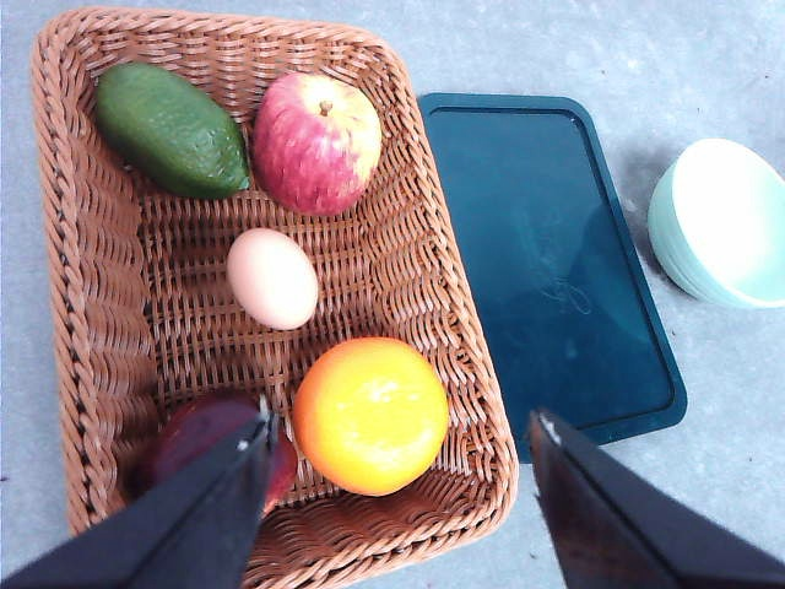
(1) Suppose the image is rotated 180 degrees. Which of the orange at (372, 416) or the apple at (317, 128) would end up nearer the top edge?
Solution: The orange.
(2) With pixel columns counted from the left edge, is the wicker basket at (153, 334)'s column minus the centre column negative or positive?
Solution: Negative.
